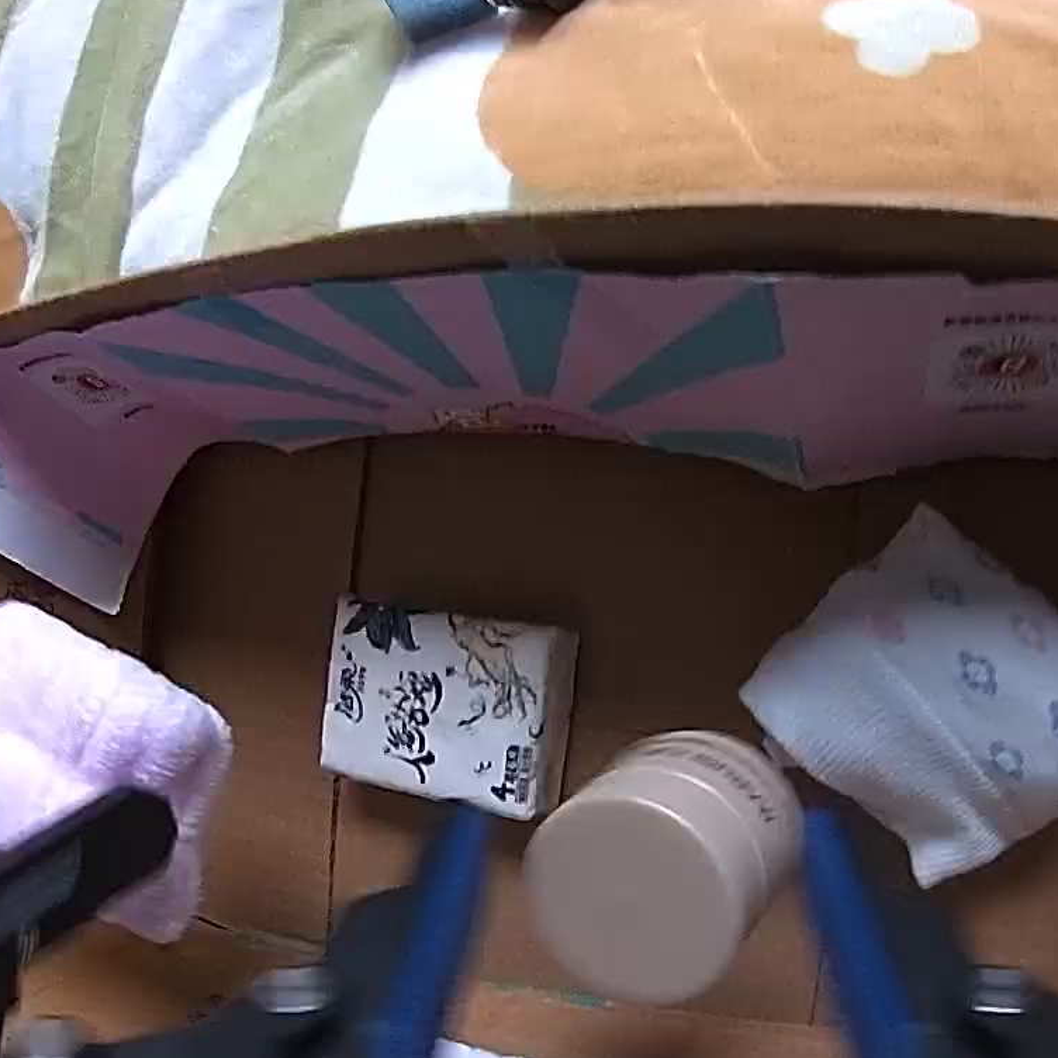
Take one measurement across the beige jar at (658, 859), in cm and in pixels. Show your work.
Real size ~ 3.2 cm
Endpoints: (568, 796), (753, 926)
Size in pixels = sqrt((753 - 568)**2 + (926 - 796)**2) = 226 px
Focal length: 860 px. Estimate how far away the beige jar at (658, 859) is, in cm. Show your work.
Depth = focal length * real size / size in pixels = 860 * 3.2 / 226 = 12.2 cm
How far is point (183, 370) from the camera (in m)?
0.183
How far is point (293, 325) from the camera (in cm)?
15.7
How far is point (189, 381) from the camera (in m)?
0.191
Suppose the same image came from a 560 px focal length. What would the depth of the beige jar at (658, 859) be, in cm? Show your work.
Depth = focal length * real size / size in pixels = 560 * 3.2 / 226 = 7.9 cm
